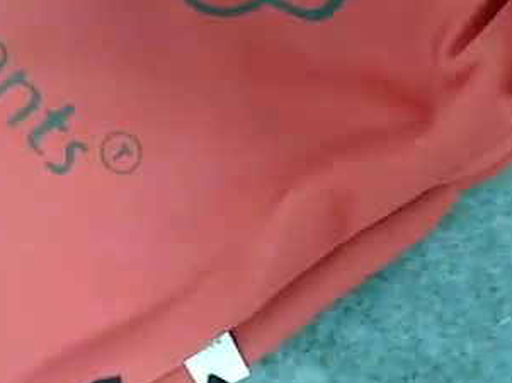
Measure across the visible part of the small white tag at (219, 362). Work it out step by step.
Physical size ≈ 1.6 cm
Edges: (192, 378), (240, 352)
Size in pixels = √((240 - 192)² + (378 - 352)²) = 55 px
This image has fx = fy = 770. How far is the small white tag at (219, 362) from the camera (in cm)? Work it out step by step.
Depth = focal length × physical size / size in pixels = 770 × 1.6 / 55 = 22.4 cm
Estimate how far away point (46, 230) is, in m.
0.224
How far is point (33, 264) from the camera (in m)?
0.225
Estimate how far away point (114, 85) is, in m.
0.217
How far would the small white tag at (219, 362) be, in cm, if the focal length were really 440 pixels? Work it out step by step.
Depth = focal length × physical size / size in pixels = 440 × 1.6 / 55 = 12.8 cm
